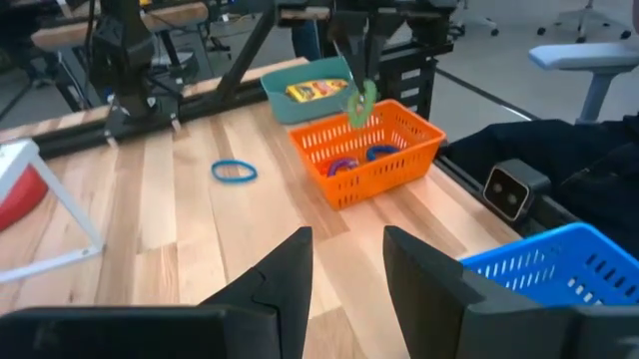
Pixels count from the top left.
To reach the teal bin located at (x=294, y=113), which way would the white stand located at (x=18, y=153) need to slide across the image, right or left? right
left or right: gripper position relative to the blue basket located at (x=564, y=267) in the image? left
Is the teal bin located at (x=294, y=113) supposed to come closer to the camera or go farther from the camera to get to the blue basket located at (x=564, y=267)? closer
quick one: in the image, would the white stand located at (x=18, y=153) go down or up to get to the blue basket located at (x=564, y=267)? down
